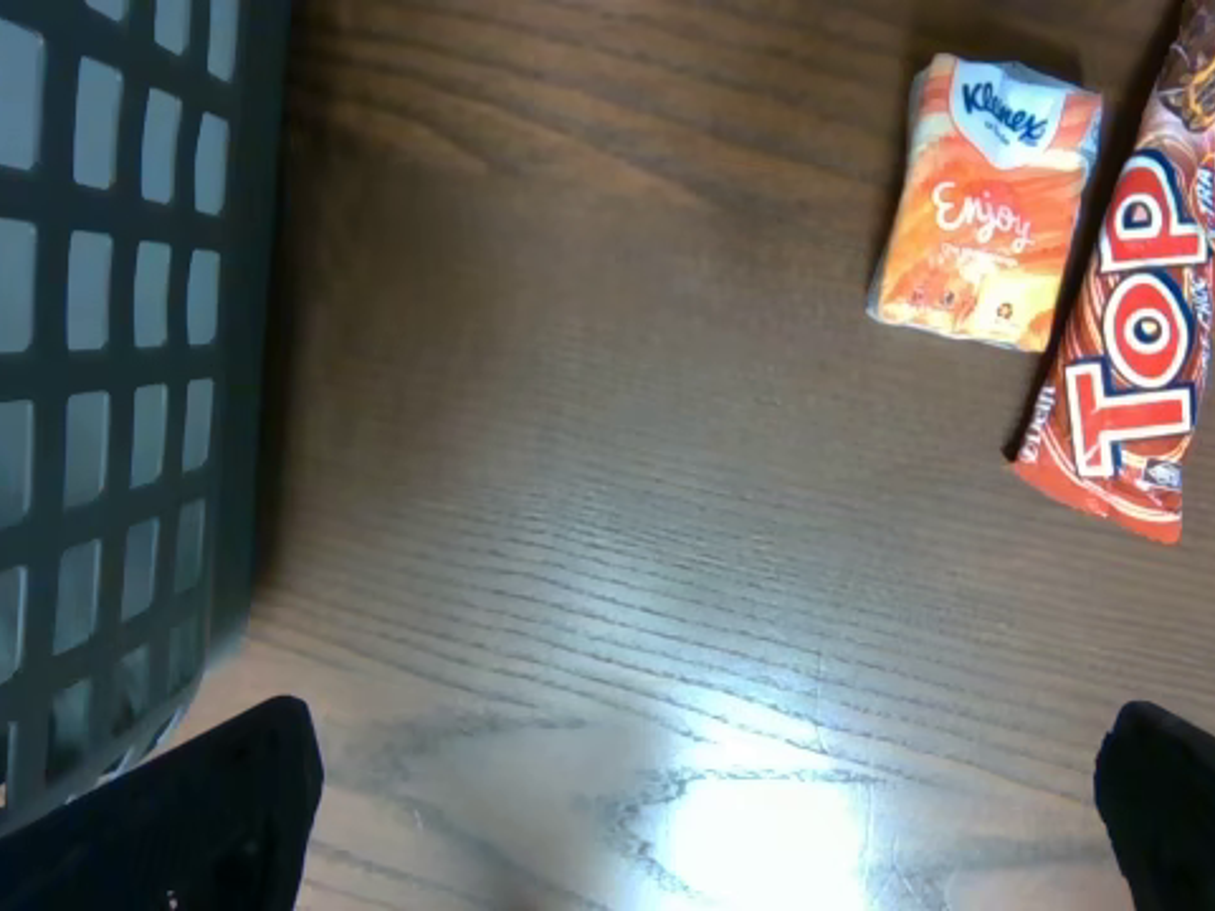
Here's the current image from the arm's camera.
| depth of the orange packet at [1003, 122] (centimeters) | 22.3 |
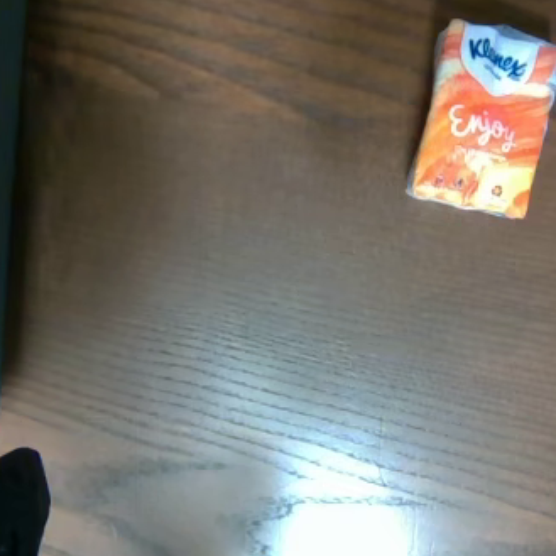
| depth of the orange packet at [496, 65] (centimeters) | 22.7 |
